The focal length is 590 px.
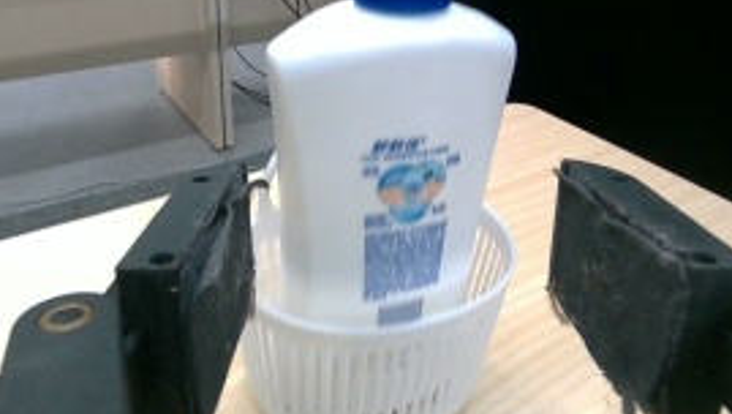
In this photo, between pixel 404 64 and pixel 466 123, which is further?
pixel 466 123

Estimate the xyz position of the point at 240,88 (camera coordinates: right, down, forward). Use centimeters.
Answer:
(-45.4, -43.1, 211.1)

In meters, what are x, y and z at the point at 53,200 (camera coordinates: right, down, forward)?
(-0.846, -0.019, 1.581)

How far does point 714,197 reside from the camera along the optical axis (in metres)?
0.52

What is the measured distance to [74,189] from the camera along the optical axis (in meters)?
1.63

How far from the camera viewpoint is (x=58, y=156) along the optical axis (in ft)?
5.80

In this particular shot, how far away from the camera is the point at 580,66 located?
1309 millimetres

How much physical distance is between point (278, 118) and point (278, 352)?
0.333ft

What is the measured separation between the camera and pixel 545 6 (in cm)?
132.1

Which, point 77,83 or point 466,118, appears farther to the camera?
point 77,83

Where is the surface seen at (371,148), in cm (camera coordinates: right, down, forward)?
(0.2, -2.2, 22.0)

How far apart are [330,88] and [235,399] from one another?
0.624ft

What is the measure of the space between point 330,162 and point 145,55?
1510 mm

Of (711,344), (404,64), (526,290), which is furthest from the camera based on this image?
(526,290)

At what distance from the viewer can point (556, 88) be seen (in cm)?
137.8

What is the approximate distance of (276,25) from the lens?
1693 mm

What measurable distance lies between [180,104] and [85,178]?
1.487 feet

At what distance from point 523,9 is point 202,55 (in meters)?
0.92

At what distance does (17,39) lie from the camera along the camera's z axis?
137.6 cm

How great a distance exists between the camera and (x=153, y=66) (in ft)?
7.73

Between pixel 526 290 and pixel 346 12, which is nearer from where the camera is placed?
pixel 346 12

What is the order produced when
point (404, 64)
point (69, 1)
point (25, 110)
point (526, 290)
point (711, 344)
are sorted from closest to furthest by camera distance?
point (711, 344) → point (404, 64) → point (526, 290) → point (69, 1) → point (25, 110)

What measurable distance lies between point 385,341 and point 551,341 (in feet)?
0.57
